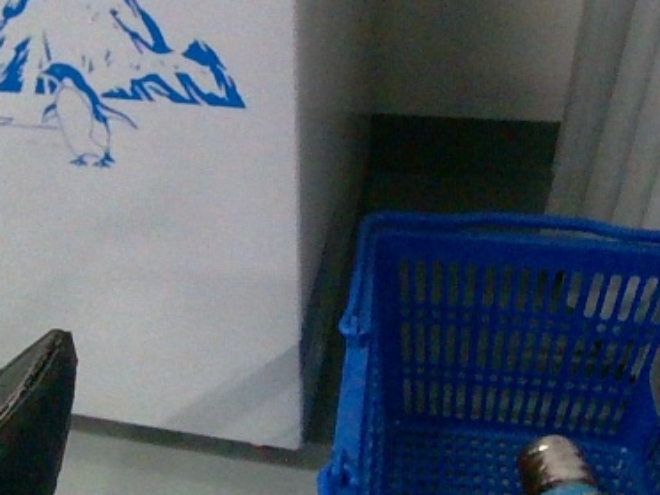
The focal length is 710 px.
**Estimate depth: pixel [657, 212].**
~0.695 m.

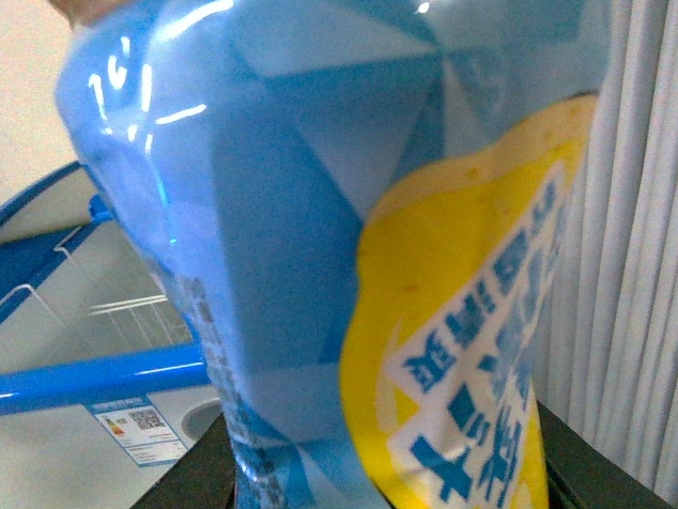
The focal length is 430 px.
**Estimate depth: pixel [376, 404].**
~0.063 m.

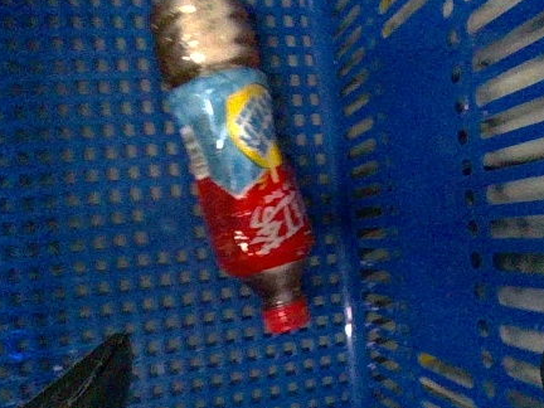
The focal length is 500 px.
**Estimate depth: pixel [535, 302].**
~0.204 m.

